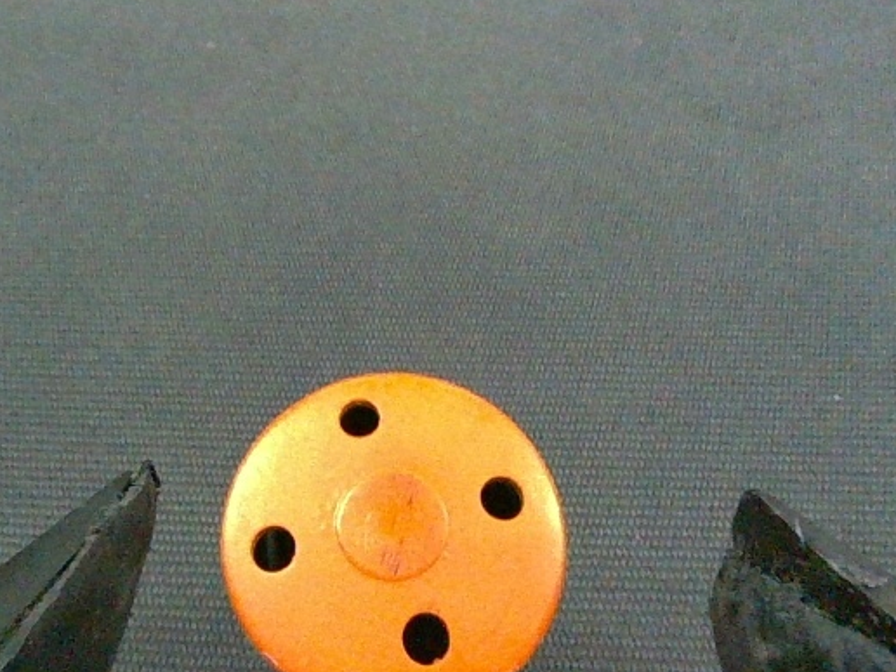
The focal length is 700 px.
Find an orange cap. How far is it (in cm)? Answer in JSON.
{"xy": [396, 544], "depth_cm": 8.8}
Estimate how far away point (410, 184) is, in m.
0.229
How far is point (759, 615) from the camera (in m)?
0.088
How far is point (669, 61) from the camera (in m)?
0.265
